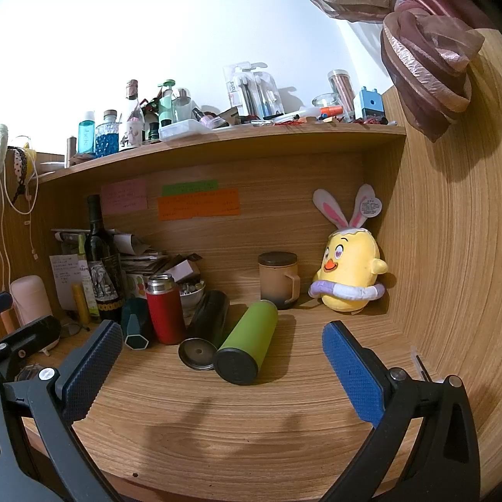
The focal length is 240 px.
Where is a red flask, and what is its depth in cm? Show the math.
Position in the image: (162, 292)
Edge pixels: (149, 312), (181, 306)
Size in pixels = √((181 - 149)² + (312 - 306)²) = 33 px
Physical size ≈ 6.0 cm
Distance from the camera = focal length × physical size / size in pixels = 240 × 6.0 / 33 = 43.6 cm
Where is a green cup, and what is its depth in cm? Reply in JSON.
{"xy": [239, 358], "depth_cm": 29.5}
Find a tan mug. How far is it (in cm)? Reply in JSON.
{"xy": [280, 281], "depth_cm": 50.2}
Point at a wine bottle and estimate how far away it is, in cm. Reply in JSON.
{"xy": [102, 253], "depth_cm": 45.3}
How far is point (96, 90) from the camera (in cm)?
54.7
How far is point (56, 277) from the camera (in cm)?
51.4
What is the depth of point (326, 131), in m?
0.31
